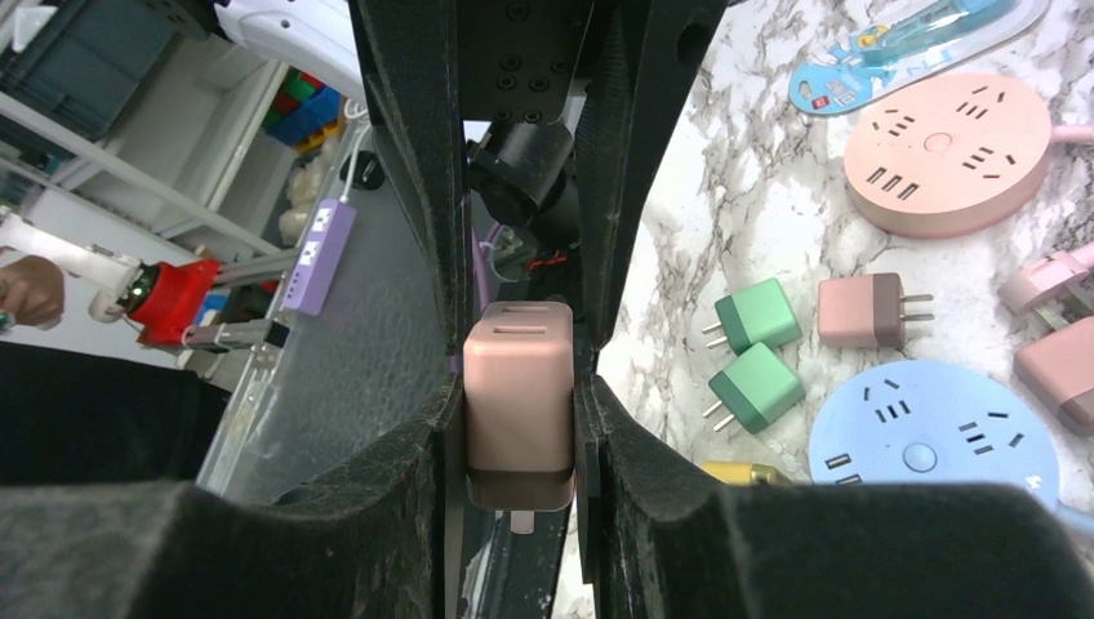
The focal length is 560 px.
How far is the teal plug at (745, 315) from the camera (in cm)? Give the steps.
Real size ≈ 4.0 cm
Edge pixels: (736, 291), (756, 343)
Size in pixels = √((756 − 736)² + (343 − 291)²) = 56 px
Distance from the camera = focal length × real size / size in pixels = 560 × 4.0 / 56 = 40.0 cm
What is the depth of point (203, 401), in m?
0.988
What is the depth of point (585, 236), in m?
0.160
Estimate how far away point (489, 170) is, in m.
0.420
